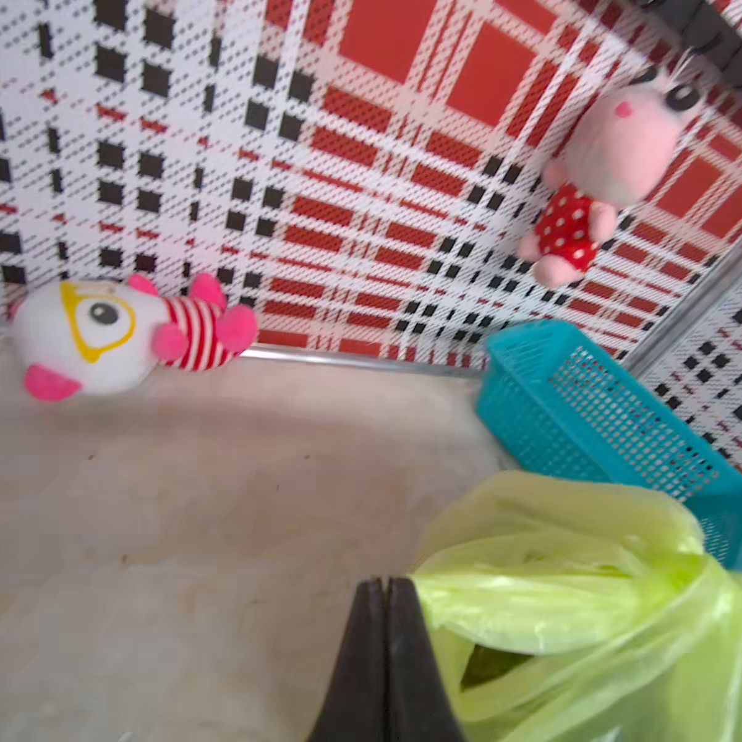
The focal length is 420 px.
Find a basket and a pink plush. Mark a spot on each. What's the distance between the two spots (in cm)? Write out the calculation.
Basket: pixel (579, 388), depth ≈ 69.6 cm
Pink plush: pixel (612, 163), depth ≈ 39.3 cm
Offset in the image plane ≈ 24.1 cm
Depth offset = 69.6 - 39.3 = 30.3 cm
Total distance = √(offset in the image plane² + depth offset²) = √(24.1² + 30.3²) = 38.7 cm
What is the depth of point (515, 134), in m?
0.46
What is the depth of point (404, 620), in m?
0.08
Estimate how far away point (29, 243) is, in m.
0.39
